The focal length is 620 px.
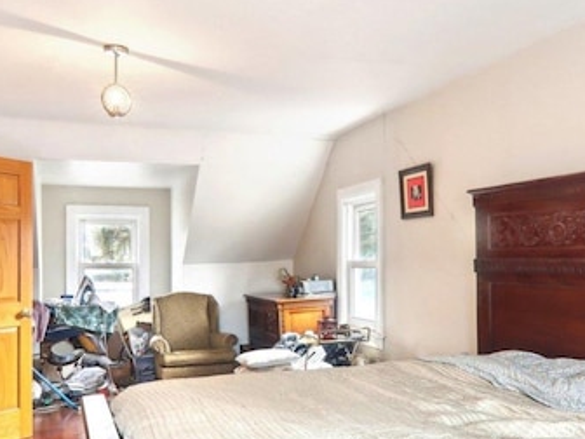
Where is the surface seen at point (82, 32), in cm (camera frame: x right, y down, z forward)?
(-102, -91, 316)

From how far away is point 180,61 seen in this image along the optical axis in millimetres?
3641

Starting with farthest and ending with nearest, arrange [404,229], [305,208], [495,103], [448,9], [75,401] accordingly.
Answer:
[305,208], [75,401], [404,229], [495,103], [448,9]

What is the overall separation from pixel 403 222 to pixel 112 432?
281cm

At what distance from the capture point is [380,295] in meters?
4.75

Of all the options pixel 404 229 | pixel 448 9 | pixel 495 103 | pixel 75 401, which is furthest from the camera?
pixel 75 401

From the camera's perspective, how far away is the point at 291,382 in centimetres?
280

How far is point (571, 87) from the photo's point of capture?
3.03m

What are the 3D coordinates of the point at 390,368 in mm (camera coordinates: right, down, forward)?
(495, 751, 3023)

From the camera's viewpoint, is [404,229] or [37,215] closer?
[404,229]

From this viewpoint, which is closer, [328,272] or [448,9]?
[448,9]

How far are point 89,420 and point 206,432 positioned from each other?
26.5 inches

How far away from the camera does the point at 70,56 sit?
3.53 m

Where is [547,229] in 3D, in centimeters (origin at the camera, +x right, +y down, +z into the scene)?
(127, 5, 300)

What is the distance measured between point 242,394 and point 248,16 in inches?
68.2

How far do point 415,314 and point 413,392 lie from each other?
1800 millimetres

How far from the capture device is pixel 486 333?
340 cm

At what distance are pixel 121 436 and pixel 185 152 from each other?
365cm

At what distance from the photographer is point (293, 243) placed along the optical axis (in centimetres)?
685

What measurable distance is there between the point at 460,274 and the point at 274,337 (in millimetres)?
2490

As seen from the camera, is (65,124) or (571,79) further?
(65,124)

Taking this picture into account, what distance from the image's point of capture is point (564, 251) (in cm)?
288

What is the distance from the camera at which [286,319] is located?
559 cm
